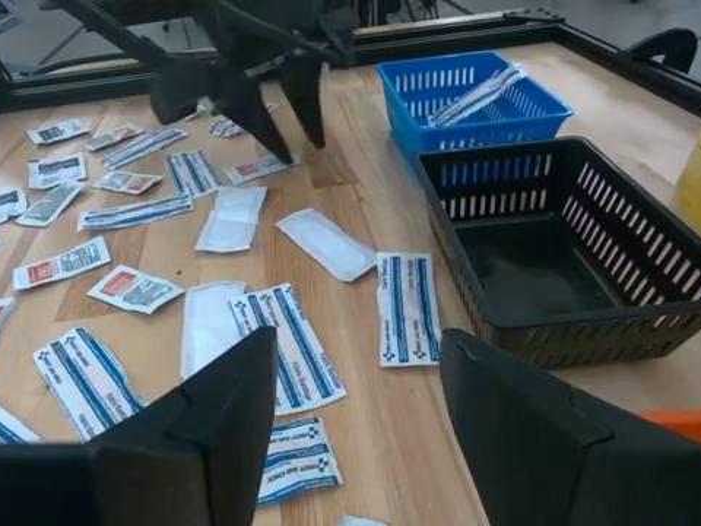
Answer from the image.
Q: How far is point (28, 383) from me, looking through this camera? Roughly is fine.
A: 0.24 metres
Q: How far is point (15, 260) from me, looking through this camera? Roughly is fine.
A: 0.32 metres
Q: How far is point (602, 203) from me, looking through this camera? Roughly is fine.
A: 0.29 metres
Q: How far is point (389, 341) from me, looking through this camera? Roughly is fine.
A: 0.26 metres
